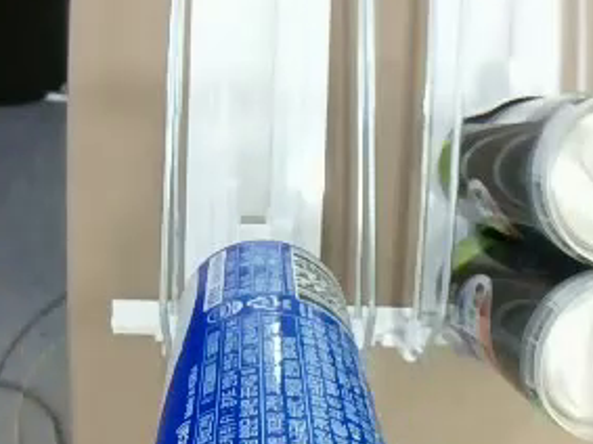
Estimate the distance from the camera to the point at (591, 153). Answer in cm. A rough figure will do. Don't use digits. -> Twenty-two centimetres
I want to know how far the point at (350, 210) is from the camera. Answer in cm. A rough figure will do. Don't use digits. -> Thirty-seven centimetres
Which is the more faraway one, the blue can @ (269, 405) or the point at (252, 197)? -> The point at (252, 197)
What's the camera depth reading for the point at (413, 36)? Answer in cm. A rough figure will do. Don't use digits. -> Thirty-six centimetres
